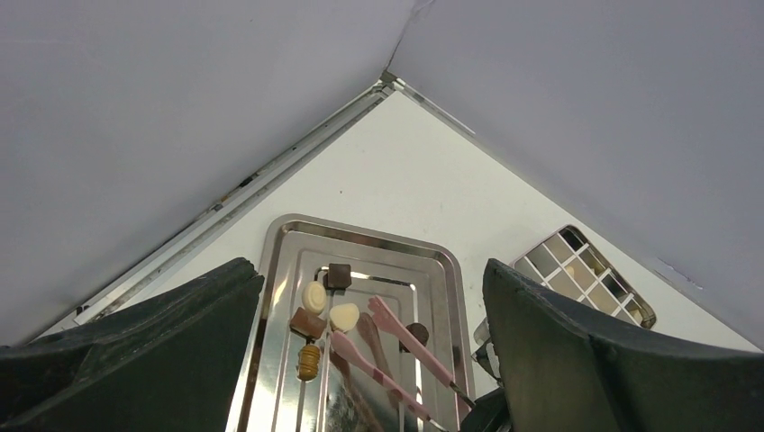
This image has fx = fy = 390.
1. Sideways, where's the tray near x=406, y=272 compared to the fingertips?
Right: 3.8 cm.
2. From the camera, how far is the tray near x=406, y=272?
51.1 cm.
